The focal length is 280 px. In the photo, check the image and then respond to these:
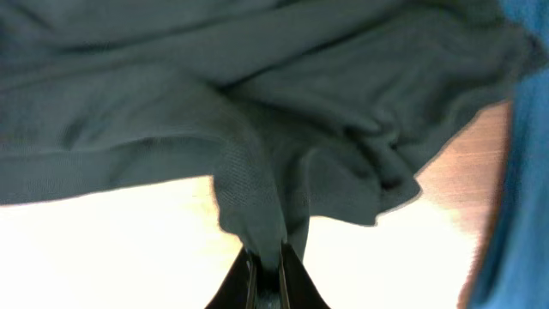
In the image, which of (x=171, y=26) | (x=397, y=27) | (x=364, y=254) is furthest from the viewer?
(x=364, y=254)

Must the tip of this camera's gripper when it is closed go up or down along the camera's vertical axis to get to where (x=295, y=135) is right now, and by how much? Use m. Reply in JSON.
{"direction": "up", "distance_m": 0.048}

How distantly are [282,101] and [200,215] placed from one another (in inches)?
4.27

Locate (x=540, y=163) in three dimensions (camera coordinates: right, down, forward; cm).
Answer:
(23.4, 0.9, 24.0)

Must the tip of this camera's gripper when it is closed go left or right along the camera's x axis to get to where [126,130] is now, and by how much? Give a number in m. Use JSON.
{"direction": "left", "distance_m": 0.096}

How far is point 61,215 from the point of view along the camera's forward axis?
204 millimetres

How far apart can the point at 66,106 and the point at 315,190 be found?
0.179m

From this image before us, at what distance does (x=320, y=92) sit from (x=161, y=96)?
113 mm

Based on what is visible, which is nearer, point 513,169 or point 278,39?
point 278,39

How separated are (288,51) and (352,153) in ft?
0.291

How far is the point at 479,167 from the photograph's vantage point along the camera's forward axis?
0.247 m

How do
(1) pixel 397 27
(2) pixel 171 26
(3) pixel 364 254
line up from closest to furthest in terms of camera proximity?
(2) pixel 171 26 < (1) pixel 397 27 < (3) pixel 364 254

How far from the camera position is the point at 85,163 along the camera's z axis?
0.626 ft

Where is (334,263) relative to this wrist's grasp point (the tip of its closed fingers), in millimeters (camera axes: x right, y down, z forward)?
(53, 60, 143)

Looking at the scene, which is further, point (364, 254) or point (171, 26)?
point (364, 254)

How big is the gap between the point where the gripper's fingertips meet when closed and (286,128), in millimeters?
123

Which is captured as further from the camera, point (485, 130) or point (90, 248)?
point (485, 130)

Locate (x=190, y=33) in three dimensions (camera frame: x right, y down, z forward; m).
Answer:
(-0.055, -0.080, 0.186)

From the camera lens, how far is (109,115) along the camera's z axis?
0.182 m

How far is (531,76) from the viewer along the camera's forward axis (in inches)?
8.93

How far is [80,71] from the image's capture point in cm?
18.2

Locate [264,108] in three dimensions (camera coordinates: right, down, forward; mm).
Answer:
(-5, -33, 206)

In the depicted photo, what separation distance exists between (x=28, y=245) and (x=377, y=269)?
27.8 cm

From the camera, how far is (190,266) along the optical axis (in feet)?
0.725

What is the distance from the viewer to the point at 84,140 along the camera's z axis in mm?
182

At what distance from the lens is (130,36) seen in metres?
0.184

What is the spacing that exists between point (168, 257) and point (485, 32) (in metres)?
0.302
